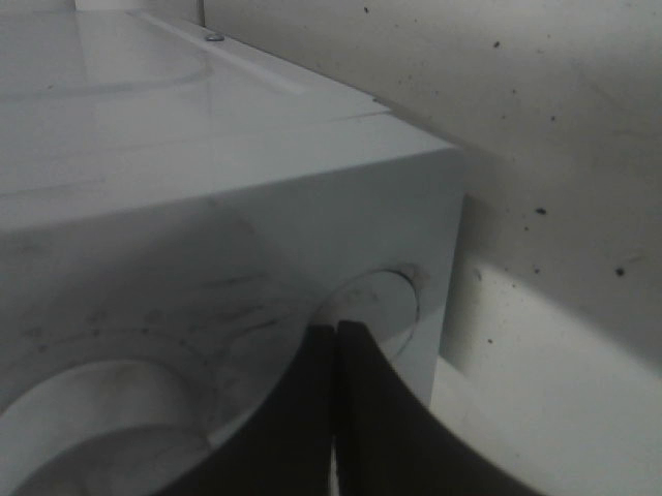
[INFO] depth at pixel (x=642, y=168): 10.6 cm
[INFO] estimated 3D distance, pixel (x=534, y=297) to pixel (x=642, y=168): 4.5 cm
[INFO] farther from camera (pixel (x=421, y=28) vs pixel (x=557, y=329)): pixel (x=421, y=28)
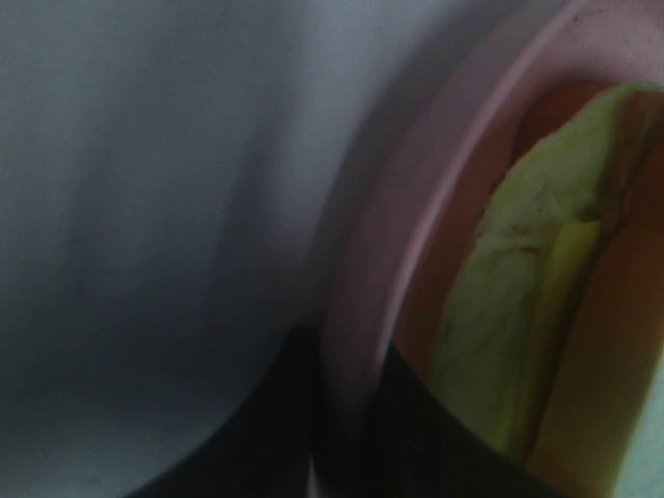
[INFO] depth at pixel (x=394, y=258): 8.5 cm
[INFO] estimated 3D distance, pixel (x=548, y=346) to pixel (x=174, y=391): 8.5 cm
[INFO] farther from camera (pixel (x=358, y=352) vs pixel (x=174, y=391)): pixel (x=174, y=391)
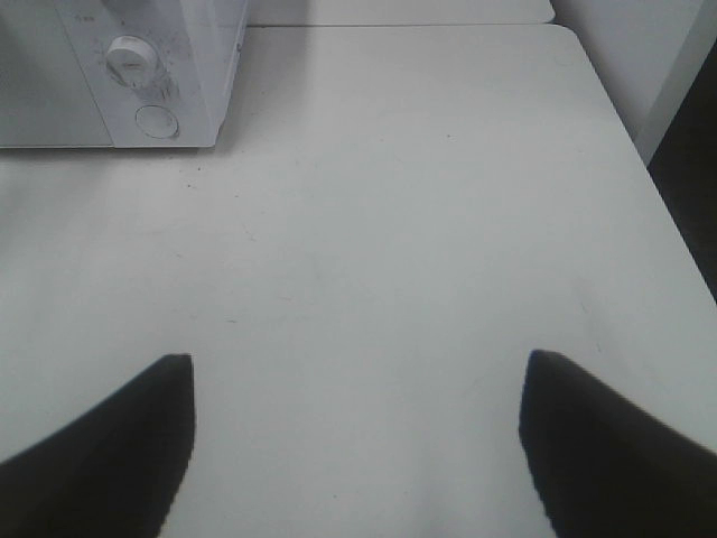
[INFO] depth at pixel (x=508, y=303): 42.3 cm
[INFO] estimated 3D distance, pixel (x=552, y=86) to pixel (x=150, y=126): 41.4 cm
[INFO] farther from camera (pixel (x=552, y=86) vs pixel (x=645, y=181)): pixel (x=552, y=86)
